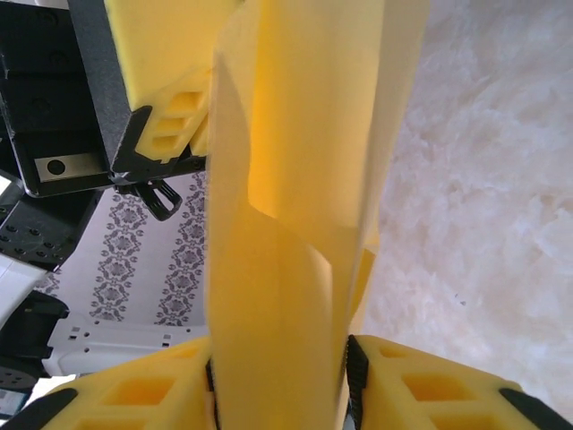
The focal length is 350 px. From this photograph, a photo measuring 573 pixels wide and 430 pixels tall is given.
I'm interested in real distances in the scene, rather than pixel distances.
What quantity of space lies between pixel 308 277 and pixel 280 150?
25 millimetres

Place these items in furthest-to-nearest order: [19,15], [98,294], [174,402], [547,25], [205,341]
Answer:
[98,294] > [547,25] > [19,15] > [205,341] > [174,402]

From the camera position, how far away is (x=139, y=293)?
0.716m

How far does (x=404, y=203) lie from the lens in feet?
1.336

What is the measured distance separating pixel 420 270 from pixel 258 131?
32.5 cm

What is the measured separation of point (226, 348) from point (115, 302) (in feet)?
2.420

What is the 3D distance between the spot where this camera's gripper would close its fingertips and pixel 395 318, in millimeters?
308

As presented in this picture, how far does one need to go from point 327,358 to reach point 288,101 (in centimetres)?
5.3

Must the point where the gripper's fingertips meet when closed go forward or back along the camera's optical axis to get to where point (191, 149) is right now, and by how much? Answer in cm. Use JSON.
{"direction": "forward", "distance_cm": 4.5}

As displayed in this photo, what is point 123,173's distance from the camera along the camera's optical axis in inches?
5.12

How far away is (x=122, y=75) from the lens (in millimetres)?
96

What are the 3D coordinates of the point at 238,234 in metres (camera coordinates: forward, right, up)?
(0.068, -0.009, -0.003)

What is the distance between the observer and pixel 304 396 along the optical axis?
0.076 m

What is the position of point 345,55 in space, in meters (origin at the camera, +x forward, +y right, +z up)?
(0.063, 0.011, 0.029)

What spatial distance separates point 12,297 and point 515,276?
40.2 centimetres

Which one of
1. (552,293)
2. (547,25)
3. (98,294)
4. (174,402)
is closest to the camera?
(174,402)

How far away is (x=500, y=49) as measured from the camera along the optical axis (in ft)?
1.054

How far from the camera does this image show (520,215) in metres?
0.261

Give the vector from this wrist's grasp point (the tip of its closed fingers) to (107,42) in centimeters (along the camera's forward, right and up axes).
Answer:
(0.4, -5.1, 8.5)

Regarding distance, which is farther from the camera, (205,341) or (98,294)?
(98,294)

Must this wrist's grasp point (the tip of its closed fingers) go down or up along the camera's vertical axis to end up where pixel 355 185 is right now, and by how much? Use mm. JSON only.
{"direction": "up", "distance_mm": 42}

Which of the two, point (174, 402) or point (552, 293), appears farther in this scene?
point (552, 293)

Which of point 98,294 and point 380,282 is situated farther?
point 98,294

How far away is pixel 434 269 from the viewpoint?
33.4cm

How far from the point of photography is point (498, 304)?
261 millimetres

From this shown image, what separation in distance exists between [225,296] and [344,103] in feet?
0.142

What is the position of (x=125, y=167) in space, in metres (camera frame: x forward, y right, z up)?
(0.124, -0.057, 0.018)
